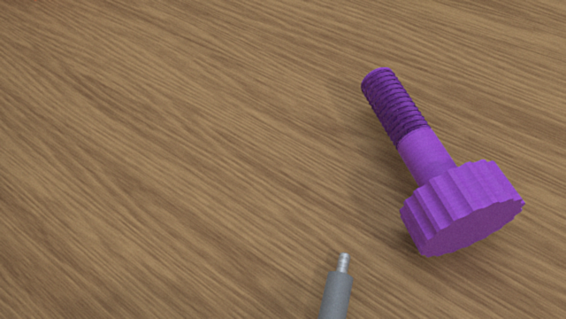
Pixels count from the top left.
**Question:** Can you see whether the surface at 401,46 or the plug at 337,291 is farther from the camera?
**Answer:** surface at 401,46

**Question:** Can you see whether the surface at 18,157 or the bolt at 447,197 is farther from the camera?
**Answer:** surface at 18,157

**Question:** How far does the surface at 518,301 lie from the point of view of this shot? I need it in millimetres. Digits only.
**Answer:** 193

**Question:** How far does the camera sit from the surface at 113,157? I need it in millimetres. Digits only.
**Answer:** 256

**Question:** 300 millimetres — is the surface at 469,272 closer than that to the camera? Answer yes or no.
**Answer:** yes

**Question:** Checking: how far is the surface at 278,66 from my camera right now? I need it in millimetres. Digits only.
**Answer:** 284

